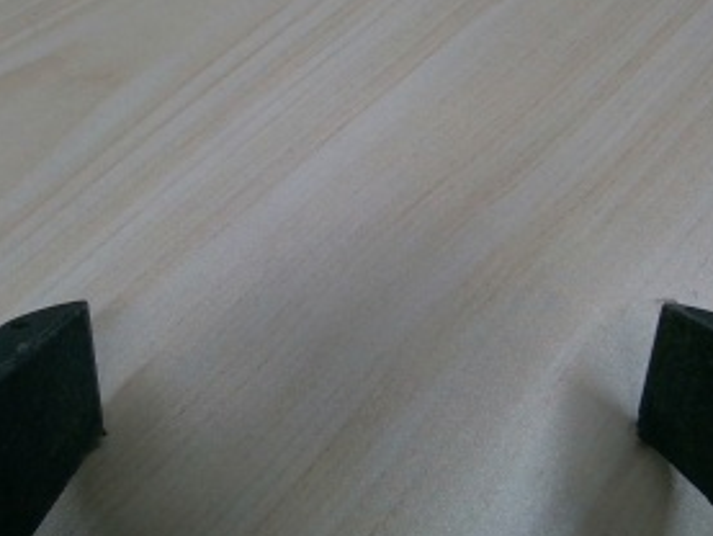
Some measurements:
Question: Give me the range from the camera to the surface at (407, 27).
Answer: Approx. 14.6 centimeters

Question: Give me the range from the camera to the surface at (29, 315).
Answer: Approx. 7.5 centimeters

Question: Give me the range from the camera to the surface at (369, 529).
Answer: Approx. 9.0 centimeters

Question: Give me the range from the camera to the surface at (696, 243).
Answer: Approx. 12.0 centimeters

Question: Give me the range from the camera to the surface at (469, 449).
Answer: Approx. 9.7 centimeters

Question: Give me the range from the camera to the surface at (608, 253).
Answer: Approx. 11.7 centimeters

